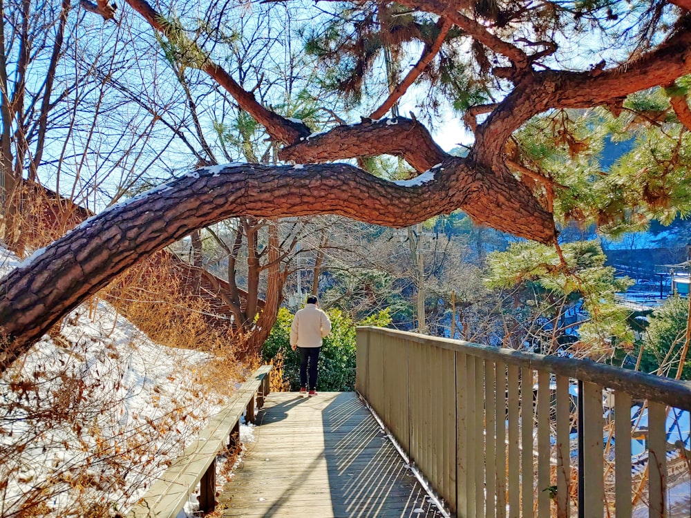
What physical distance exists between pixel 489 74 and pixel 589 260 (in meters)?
3.39

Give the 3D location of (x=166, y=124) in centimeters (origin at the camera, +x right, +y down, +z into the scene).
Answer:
(-233, -175, 644)

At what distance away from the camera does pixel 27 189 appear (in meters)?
4.83

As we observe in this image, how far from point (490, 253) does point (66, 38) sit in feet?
17.3

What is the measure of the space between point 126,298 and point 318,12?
3809 mm

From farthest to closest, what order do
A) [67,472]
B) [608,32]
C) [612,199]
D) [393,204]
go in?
[612,199] > [608,32] > [393,204] > [67,472]

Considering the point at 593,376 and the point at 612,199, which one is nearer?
the point at 593,376

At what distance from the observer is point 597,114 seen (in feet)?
16.2

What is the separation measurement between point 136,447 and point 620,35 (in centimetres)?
435

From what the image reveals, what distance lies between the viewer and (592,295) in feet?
16.1

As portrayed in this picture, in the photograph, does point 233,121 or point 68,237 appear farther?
point 233,121

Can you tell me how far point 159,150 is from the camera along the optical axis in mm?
6102

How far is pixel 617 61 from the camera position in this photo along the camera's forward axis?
12.4 ft

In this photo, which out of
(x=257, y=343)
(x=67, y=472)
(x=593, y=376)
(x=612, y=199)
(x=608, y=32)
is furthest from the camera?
(x=257, y=343)

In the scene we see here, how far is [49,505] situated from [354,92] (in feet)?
14.1

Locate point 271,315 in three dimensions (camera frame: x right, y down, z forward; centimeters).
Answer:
(-156, 118, 1038)

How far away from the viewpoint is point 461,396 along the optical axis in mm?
2682

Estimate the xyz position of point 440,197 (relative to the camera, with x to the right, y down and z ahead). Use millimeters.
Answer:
(662, -431, 3449)

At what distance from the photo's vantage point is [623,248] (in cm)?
2355

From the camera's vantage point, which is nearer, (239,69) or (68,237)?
(68,237)

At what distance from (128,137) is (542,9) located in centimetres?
413

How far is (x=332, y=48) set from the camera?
4863mm

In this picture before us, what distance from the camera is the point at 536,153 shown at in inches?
194
